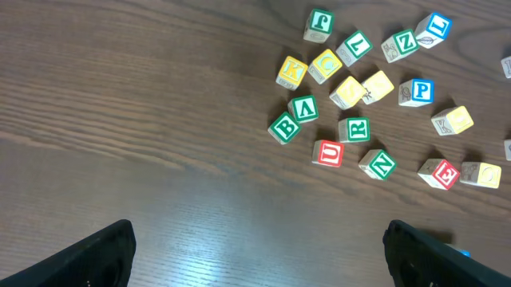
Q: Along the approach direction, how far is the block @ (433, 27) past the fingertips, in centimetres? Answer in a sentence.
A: The block @ (433, 27) lies ahead of the gripper tips, along the gripper axis, by 31.2 cm.
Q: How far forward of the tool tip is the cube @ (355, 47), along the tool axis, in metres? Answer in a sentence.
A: Depth-wise, along the approach, the cube @ (355, 47) lies in front of the fingers by 0.290 m.
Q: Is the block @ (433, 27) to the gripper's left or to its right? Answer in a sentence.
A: Relative to my fingers, the block @ (433, 27) is on my right.
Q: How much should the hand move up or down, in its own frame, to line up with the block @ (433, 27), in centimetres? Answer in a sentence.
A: The TCP, moving up or down in the gripper frame to center on the block @ (433, 27), needs to go 6.1 cm up.
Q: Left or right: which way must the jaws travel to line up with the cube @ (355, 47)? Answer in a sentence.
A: Measured against the claw, the cube @ (355, 47) lies right.
